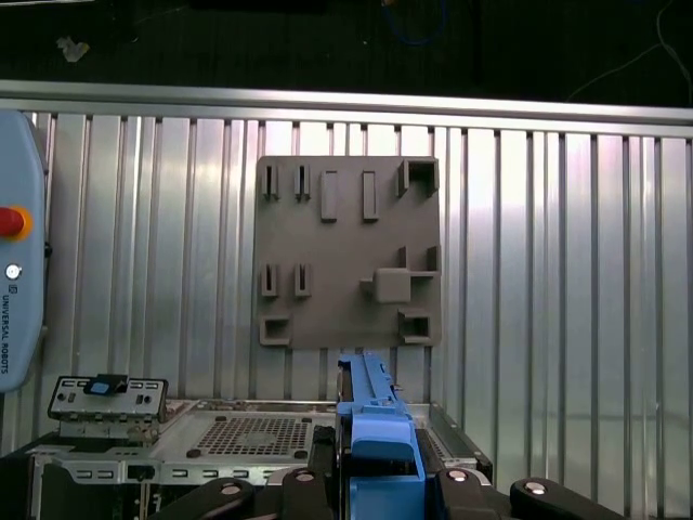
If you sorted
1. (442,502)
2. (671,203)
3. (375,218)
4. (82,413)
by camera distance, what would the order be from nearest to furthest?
(442,502)
(82,413)
(375,218)
(671,203)

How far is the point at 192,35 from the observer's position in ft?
4.329

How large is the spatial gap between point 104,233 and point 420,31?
1218mm

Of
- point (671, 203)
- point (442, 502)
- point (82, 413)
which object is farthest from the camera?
point (671, 203)

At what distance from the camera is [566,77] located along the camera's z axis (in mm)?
1349

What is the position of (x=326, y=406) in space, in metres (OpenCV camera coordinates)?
(-0.022, 0.153, 0.464)

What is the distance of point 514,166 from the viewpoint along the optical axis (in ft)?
1.666

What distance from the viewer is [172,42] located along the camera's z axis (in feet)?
4.313

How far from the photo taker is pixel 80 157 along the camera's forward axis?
48.5 centimetres

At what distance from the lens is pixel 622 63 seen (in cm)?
136.7

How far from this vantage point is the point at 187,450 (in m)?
0.333

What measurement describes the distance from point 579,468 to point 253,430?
1.271 feet

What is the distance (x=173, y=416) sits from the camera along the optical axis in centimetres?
41.1

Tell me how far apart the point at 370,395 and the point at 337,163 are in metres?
0.365

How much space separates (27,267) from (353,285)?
0.339 meters

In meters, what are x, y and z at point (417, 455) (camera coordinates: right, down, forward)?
(0.020, 0.055, 0.123)

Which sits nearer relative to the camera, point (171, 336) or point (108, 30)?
point (171, 336)

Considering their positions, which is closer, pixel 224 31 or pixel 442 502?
pixel 442 502

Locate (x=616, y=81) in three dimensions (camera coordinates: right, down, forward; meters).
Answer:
(0.869, -0.591, 1.362)

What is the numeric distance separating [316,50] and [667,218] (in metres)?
1.129

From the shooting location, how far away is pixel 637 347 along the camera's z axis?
1.666ft

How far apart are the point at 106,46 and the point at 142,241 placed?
1159 mm

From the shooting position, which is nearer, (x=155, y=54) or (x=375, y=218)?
(x=375, y=218)
